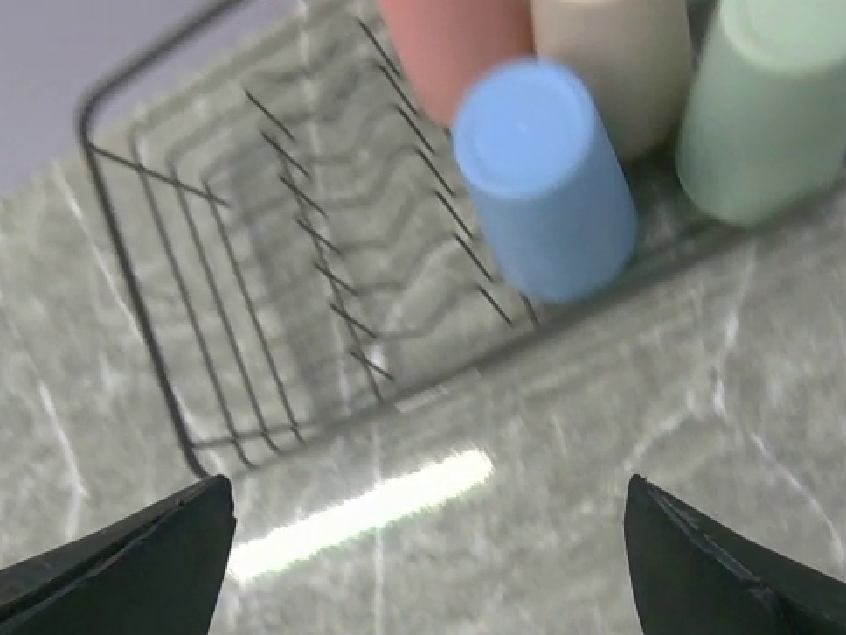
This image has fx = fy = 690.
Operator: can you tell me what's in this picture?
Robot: a dark wire dish rack holds pink, beige, blue and green cups turned upside down, with the two dark gripper fingers showing at the bottom corners.
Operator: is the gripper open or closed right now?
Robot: it's open
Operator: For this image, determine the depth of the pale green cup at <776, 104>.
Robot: The range from the camera to the pale green cup at <776, 104> is 0.273 meters.
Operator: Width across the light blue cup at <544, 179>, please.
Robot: The true width of the light blue cup at <544, 179> is 0.065 meters.
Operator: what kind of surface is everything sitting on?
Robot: it's a grey marble-look surface with pale veins.
